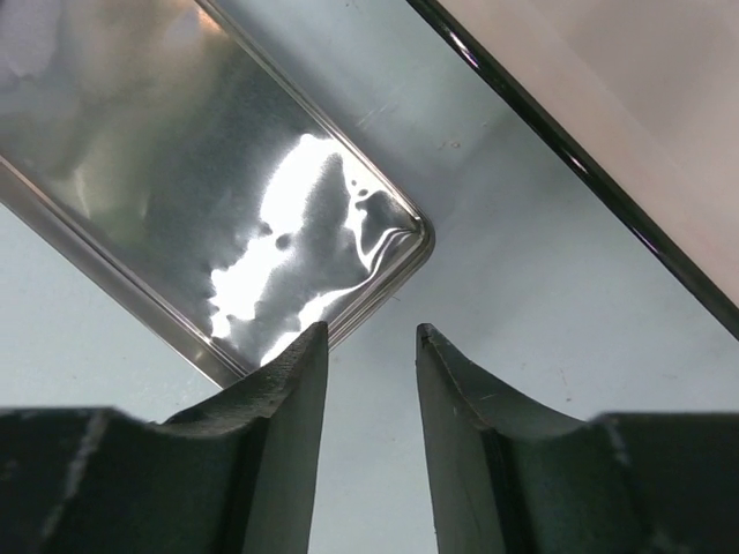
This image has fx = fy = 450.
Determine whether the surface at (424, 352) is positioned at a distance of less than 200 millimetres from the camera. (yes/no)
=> yes
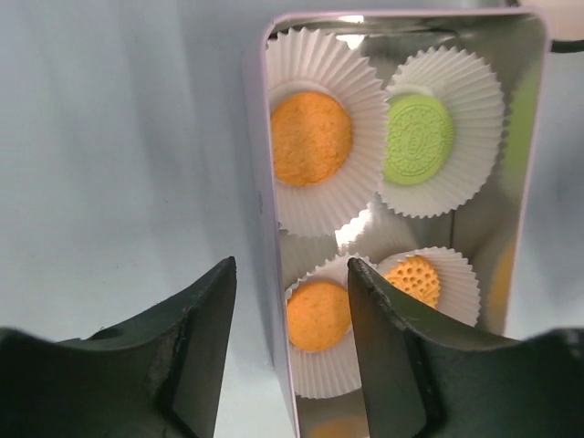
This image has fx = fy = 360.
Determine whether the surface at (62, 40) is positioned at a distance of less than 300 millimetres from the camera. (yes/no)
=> yes
